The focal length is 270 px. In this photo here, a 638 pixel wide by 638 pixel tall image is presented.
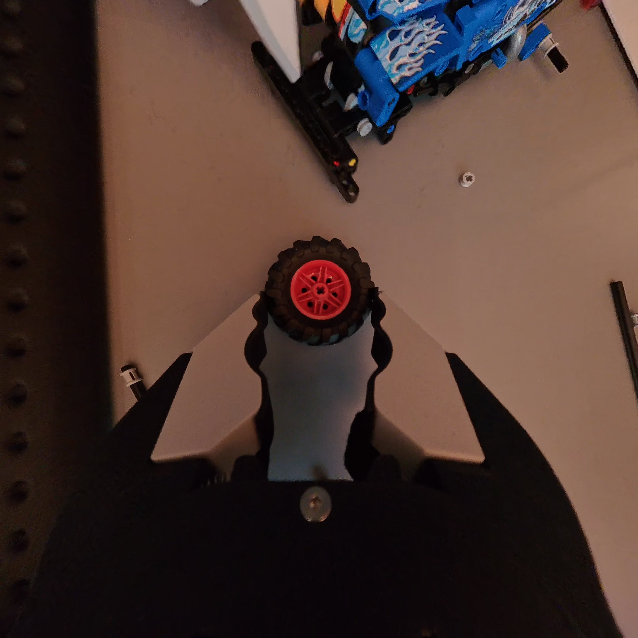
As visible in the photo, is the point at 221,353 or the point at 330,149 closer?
the point at 221,353

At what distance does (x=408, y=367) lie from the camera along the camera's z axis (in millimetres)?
85

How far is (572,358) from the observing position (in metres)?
0.159

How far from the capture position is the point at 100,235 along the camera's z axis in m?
0.149

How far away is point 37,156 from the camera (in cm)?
13.4

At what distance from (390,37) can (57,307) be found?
19.2 cm

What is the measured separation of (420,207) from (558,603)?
6.56 inches

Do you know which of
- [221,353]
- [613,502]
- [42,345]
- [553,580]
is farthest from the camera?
[613,502]

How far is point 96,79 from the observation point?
0.158 meters

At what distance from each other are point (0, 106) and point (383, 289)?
0.219 metres

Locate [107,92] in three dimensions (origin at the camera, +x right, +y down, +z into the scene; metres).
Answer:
(-0.125, -0.134, 0.158)

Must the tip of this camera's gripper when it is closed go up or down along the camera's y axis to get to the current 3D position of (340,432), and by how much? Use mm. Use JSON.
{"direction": "down", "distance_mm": 79}

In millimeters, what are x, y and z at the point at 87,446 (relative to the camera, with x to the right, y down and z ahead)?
(-114, 63, 132)

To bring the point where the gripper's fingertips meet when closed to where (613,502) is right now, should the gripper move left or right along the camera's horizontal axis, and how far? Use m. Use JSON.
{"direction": "right", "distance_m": 0.169}

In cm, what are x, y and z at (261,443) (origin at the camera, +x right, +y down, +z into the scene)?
(-1.7, 3.6, 7.6)

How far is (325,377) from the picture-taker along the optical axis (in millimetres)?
153

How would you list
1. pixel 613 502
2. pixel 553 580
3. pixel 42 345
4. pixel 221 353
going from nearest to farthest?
pixel 553 580, pixel 221 353, pixel 42 345, pixel 613 502

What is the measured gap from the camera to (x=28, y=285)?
5.07 inches

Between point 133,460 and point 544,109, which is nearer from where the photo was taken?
point 133,460

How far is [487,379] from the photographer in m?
0.157

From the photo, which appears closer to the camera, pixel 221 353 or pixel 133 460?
pixel 133 460

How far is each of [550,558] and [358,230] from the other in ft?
0.487

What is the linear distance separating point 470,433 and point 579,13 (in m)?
0.285

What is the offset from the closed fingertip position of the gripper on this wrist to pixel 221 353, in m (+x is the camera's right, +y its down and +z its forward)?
(-0.033, 0.026, -0.063)

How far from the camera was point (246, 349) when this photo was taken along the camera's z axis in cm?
9.2

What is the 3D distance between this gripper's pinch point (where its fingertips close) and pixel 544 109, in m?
0.185

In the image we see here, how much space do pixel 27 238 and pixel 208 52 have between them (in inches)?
5.81
